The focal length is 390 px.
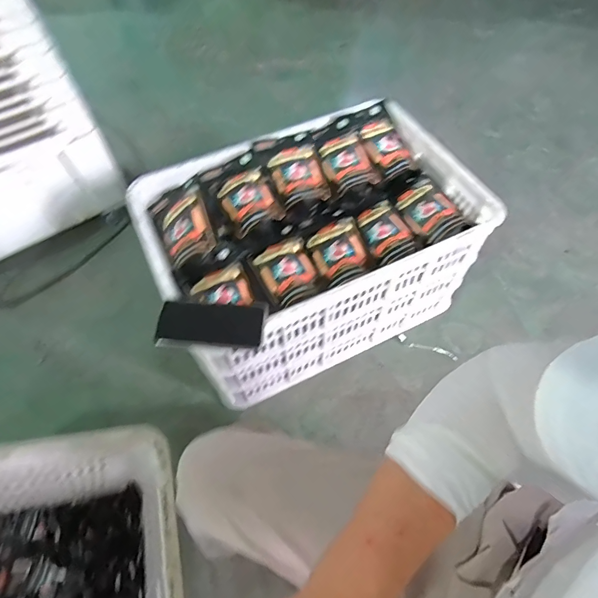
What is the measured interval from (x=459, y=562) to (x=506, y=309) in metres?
0.706

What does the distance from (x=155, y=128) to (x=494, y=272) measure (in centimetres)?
118.7

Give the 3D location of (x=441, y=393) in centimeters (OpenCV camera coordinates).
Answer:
(10.3, 6.8, 28.2)

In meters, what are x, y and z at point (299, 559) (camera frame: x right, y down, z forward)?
(0.001, 0.241, 0.361)

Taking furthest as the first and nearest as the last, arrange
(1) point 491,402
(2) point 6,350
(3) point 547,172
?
1. (3) point 547,172
2. (2) point 6,350
3. (1) point 491,402

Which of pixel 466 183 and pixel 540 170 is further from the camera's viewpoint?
pixel 540 170

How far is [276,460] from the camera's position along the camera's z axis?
378 mm

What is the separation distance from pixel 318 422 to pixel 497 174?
92.3 centimetres

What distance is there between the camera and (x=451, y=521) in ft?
0.839

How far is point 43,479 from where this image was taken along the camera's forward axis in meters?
0.508

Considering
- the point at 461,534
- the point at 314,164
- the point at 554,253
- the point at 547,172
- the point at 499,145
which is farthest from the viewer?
the point at 499,145

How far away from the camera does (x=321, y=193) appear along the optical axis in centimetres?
74.3

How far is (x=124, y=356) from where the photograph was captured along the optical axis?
90.8 cm

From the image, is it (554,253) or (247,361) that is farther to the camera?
(554,253)

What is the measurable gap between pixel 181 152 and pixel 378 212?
95.2 centimetres

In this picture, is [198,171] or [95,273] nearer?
[198,171]

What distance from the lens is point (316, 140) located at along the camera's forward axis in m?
0.853

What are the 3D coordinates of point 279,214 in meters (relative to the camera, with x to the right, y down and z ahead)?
(-0.035, -0.157, 0.724)

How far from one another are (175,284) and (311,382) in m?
0.357

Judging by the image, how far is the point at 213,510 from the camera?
0.369 metres

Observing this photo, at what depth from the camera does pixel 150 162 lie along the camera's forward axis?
138.0 centimetres

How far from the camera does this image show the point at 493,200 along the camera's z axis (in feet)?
2.318

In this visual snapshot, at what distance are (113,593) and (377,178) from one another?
0.823m
